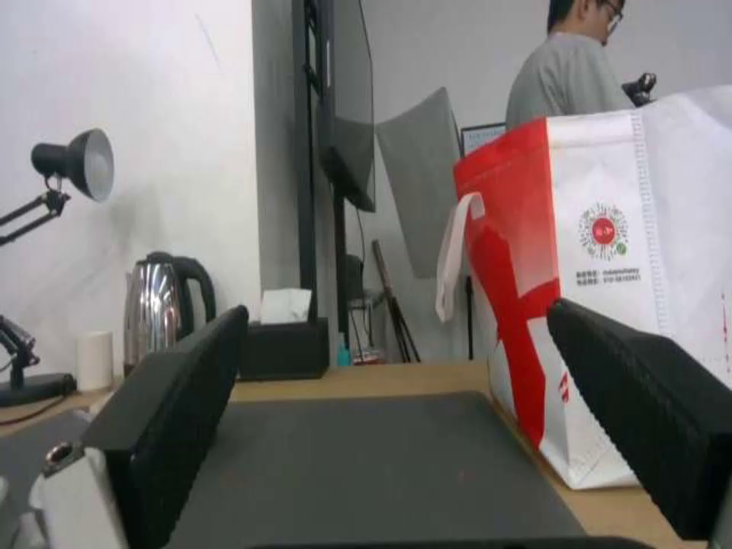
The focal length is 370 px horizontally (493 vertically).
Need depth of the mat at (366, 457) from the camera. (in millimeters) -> Looks like 467 mm.
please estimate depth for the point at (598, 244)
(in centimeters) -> 36.8 cm or so.
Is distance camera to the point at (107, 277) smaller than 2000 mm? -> Yes
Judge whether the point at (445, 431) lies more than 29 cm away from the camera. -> Yes
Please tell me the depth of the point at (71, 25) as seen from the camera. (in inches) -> I'd estimate 39.5 in.
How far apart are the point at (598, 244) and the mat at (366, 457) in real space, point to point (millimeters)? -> Around 317 mm, point to point.
